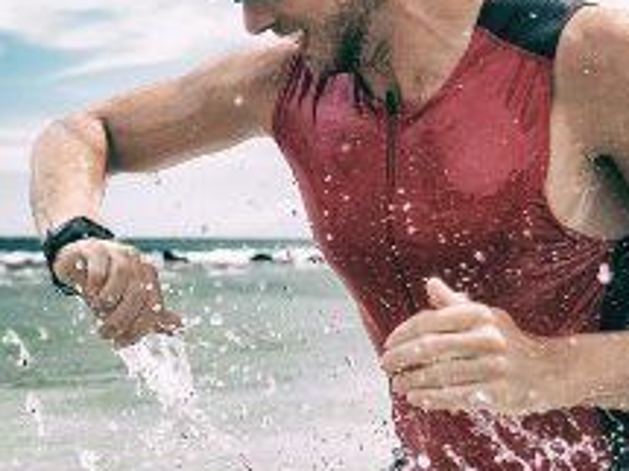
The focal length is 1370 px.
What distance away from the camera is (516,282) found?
254 cm

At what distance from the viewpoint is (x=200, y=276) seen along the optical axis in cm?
5626

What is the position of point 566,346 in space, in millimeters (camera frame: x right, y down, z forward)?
(378, 167, 2077)

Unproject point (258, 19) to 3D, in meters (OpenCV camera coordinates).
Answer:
(-0.10, -0.39, 2.48)

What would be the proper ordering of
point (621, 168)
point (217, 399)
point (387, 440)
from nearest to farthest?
point (621, 168)
point (387, 440)
point (217, 399)

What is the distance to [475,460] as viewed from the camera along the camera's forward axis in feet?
9.31

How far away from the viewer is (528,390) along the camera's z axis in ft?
6.55

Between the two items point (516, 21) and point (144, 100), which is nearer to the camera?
point (516, 21)

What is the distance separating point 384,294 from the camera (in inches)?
109

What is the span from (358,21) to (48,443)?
321 inches

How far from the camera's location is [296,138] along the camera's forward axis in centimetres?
278

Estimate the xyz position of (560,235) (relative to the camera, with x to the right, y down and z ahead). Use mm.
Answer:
(440, 0, 2474)

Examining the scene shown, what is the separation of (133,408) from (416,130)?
10254 mm

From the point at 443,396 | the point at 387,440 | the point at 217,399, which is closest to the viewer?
the point at 443,396

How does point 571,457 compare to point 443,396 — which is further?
point 571,457

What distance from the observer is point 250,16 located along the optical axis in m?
2.48

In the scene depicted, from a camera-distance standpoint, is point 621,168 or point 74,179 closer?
point 621,168

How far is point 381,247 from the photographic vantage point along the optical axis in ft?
8.73

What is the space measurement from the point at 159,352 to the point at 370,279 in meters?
0.54

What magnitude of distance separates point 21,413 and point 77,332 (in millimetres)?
10397

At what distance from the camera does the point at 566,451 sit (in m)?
2.76

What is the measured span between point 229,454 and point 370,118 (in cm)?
758

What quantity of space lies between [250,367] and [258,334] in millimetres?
6189
